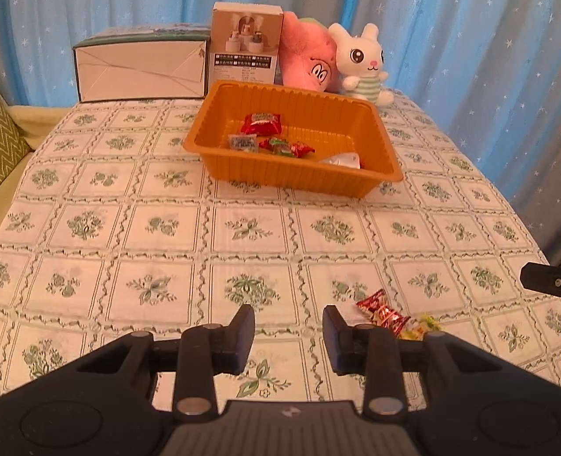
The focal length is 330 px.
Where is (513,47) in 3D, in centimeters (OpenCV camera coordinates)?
(65.8, -51.9, 64.8)

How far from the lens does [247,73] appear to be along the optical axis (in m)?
0.598

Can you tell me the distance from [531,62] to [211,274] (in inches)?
40.53

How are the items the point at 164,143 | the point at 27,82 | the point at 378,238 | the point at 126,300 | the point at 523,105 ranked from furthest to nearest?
the point at 27,82, the point at 523,105, the point at 164,143, the point at 378,238, the point at 126,300

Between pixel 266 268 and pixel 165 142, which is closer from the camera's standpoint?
pixel 266 268

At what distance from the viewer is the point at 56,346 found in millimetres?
239

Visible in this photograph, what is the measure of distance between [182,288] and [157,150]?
248 millimetres

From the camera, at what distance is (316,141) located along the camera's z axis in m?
0.527

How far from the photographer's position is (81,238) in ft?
1.087

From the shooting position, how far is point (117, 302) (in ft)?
0.939

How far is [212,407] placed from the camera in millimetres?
60

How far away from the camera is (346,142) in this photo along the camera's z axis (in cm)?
53.7

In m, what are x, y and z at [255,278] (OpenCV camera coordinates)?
(-0.026, 0.052, 0.331)

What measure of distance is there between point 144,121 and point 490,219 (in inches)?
24.04

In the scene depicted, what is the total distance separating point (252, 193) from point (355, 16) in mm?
600

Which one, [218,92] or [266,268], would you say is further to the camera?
[218,92]

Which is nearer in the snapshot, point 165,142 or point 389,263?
point 389,263

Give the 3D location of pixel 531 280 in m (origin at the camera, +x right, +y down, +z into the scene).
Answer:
(0.177, 0.037, 0.179)

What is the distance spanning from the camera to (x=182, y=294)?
306 millimetres

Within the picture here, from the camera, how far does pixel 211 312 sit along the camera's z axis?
0.297 metres

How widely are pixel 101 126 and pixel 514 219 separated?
74.1 centimetres

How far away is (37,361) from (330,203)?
0.389 m

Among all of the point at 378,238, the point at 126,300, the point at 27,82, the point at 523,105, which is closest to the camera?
the point at 126,300
